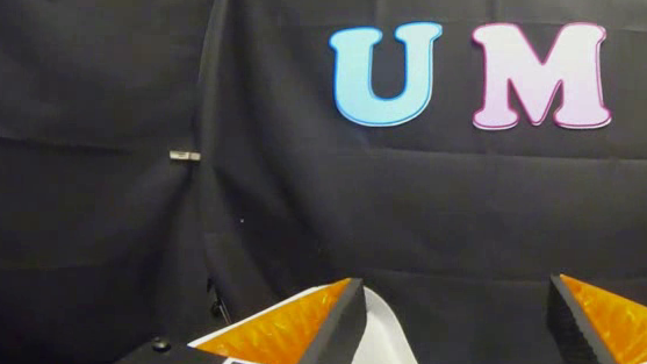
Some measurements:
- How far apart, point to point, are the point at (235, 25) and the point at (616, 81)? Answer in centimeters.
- 124.1 cm
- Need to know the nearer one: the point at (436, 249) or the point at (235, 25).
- the point at (436, 249)
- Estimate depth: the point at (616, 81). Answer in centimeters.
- 66.8 cm
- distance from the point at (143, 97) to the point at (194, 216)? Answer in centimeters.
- 45.1 cm
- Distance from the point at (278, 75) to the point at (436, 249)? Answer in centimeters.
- 72.0 cm
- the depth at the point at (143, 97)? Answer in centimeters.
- 106.5 cm
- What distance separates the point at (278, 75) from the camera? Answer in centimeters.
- 110.8 cm
